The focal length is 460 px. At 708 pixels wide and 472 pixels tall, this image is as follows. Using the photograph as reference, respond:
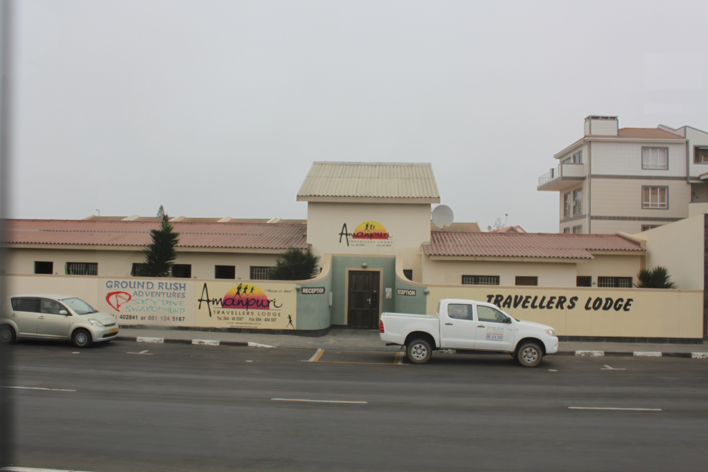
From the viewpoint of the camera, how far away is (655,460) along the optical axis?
20.8ft

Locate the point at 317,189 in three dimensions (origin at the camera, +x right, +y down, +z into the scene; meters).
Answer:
(-1.65, -2.09, 20.53)

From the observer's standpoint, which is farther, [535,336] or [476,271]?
[476,271]

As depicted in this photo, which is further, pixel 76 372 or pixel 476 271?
pixel 476 271

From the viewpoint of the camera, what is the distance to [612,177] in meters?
38.4

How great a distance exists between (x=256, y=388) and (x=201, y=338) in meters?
7.07

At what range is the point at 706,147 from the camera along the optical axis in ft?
127

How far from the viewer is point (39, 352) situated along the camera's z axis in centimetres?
1320

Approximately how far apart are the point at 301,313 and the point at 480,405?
939 centimetres

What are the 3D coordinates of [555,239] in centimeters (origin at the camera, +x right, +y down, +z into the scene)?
(978, 19, 2209)

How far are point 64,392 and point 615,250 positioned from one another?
21.5m

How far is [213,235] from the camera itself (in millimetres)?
22156

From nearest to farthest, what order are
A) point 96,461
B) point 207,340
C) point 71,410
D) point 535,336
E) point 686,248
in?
point 96,461, point 71,410, point 535,336, point 207,340, point 686,248

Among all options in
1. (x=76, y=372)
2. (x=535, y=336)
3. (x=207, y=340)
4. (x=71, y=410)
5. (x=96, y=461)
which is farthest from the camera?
(x=207, y=340)

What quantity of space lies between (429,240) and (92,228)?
56.2ft

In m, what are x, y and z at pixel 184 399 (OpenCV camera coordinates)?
(-3.26, 3.15, 8.77)

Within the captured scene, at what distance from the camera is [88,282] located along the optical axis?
18.1 meters

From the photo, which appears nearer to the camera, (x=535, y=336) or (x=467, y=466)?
(x=467, y=466)

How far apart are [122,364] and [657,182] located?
4160 cm

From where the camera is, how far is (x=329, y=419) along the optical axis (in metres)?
7.79

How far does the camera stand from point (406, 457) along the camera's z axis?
622 cm

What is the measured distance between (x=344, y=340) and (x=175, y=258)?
8.73 metres

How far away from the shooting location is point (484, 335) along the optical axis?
1319 cm
